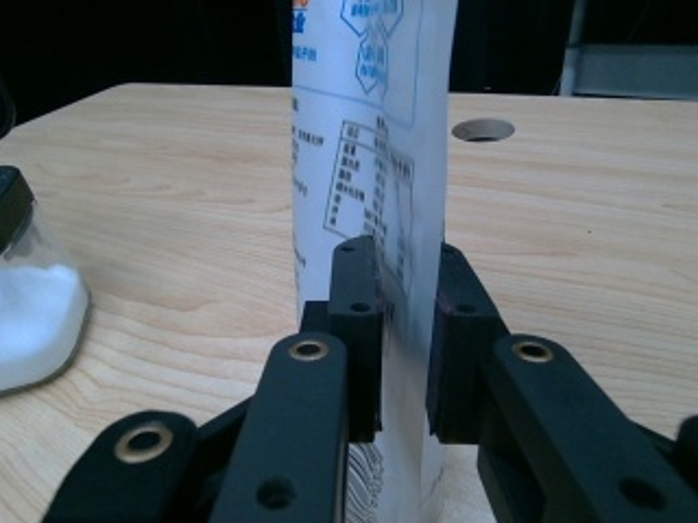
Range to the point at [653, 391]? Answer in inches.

6.9 inches

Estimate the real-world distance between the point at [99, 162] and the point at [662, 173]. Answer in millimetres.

457 millimetres

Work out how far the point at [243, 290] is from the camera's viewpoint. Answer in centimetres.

25.9 centimetres

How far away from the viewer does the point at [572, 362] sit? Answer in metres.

0.069 metres

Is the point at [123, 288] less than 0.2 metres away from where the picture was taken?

No

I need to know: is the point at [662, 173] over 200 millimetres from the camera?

Yes

